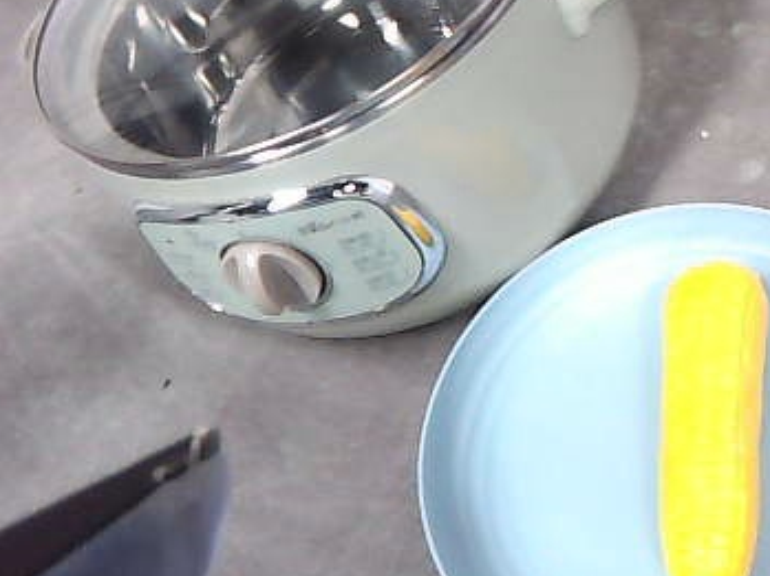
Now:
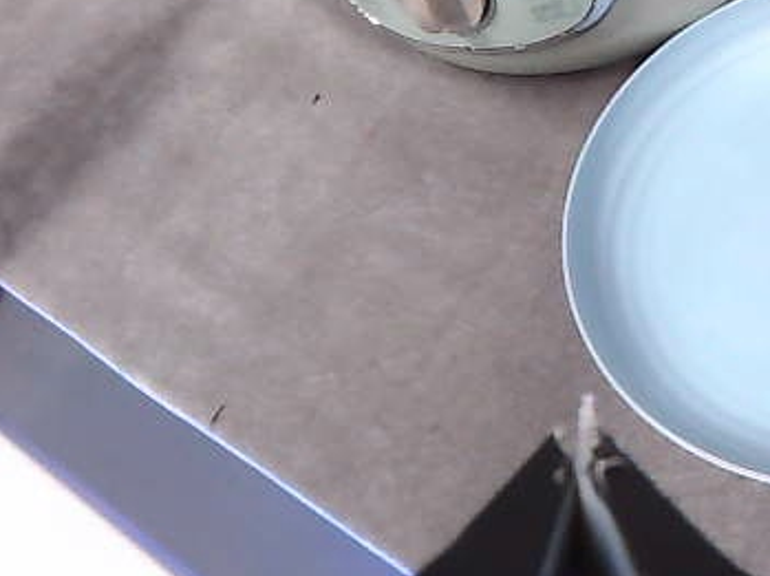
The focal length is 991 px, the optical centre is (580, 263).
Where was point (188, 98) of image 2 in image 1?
[35, 400]
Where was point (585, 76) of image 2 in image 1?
[426, 330]
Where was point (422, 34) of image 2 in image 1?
[264, 316]
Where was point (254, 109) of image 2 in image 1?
[104, 402]
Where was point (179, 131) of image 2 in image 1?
[26, 435]
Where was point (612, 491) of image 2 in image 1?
on the gripper
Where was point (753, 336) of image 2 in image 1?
[611, 559]
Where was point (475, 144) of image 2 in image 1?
[328, 408]
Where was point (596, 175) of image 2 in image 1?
[446, 424]
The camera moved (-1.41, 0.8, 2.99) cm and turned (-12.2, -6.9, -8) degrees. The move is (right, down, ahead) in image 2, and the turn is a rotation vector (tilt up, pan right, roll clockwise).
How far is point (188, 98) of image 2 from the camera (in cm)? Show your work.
In image 1: (35, 400)
Lens distortion: small
Corrected for the turn = (35, 400) rotated by (12.2, 6.9, 8) degrees = (182, 122)
Shift in y = 122 - 98 = 24 px
Pixels from centre = 122 - 263 = -141 px
Depth = (focal length * move down - pixels from centre * move ahead) / shift = (991 * 0.8 - (-141) * 2.99) / 24 = (792.8 - (-421.59)) / 24 = 1214.39 / 24 = 50.6 cm
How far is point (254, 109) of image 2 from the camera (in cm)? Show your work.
In image 1: (104, 402)
Lens distortion: small
Corrected for the turn = (104, 402) rotated by (12.2, 6.9, 8) degrees = (244, 133)
Shift in y = 133 - 109 = 24 px
Pixels from centre = 133 - 263 = -130 px
Depth = (focal length * move down - pixels from centre * move ahead) / shift = (991 * 0.8 - (-130) * 2.99) / 24 = (792.8 - (-388.7)) / 24 = 1181.5 / 24 = 49.2 cm
